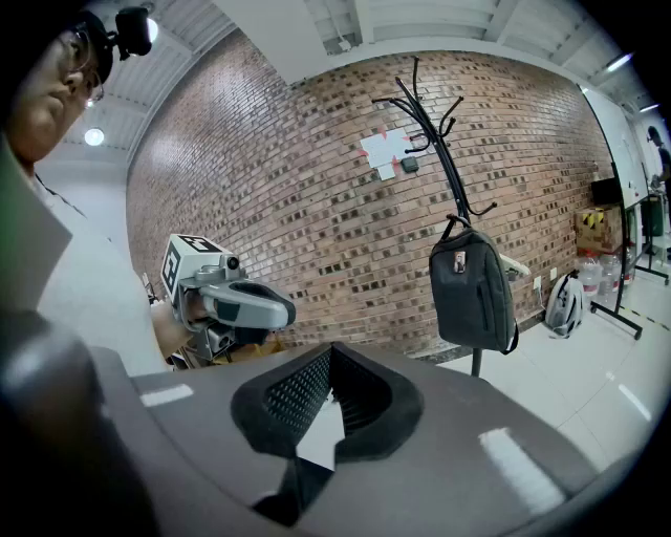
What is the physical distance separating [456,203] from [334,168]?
2.477 ft

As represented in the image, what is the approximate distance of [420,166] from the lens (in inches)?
32.12

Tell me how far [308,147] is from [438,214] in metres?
0.970

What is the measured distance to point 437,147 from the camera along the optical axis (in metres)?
0.476

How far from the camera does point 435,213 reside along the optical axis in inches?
33.58

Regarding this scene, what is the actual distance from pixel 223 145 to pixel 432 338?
242.9cm

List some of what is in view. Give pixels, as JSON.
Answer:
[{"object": "backpack", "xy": [471, 290]}]

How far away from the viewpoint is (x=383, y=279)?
1.009 meters

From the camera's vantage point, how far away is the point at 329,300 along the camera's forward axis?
1.123 metres

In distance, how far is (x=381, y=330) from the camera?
1081 mm

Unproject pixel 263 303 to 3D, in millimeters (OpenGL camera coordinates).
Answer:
(-69, -36, -141)

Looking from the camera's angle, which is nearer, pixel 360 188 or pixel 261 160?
pixel 360 188

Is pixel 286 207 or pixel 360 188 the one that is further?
pixel 286 207

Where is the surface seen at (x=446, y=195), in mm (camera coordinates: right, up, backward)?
(676, 436, -814)

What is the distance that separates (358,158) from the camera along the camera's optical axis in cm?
89.4

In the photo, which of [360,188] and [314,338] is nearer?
[360,188]

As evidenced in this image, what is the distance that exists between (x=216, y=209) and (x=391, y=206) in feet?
4.905

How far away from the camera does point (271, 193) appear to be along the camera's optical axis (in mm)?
1068
